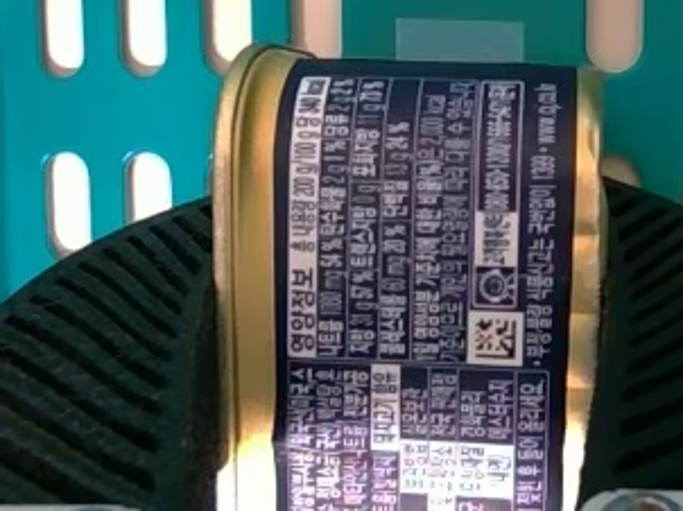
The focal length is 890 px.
### How far into the scene is the dark purple printed label at 433,419, counting from the camera?
From where the picture was taken, the dark purple printed label at 433,419 is about 11.3 centimeters away.

### Estimate the distance between the camera and the point at 28,148.
The depth at the point at 28,148 is 19.2 centimeters.

### how far is it the dark purple printed label at 433,419 to the point at 372,177
distance from the dark purple printed label at 433,419 to the point at 372,177 is roughly 3.2 centimeters

### Straight-line distance, the point at 157,186 to the point at 376,191?
The distance from the point at 157,186 to the point at 376,191 is 8.5 centimeters.

### Please tell me whether the point at 145,451 or the point at 372,177 is farther from the camera.
Of the two, the point at 145,451 and the point at 372,177, the farther is the point at 372,177.

### Measure how far the point at 64,243 and the point at 28,148 are from each other.
distance from the point at 64,243 to the point at 28,148 is roughly 2.1 centimeters

### What's the distance from my viewpoint to the point at 157,186?
The camera is separated from the point at 157,186 by 18.5 centimeters.

### the depth at the point at 453,19?
Measured from the camera, the point at 453,19 is 16.2 centimeters away.

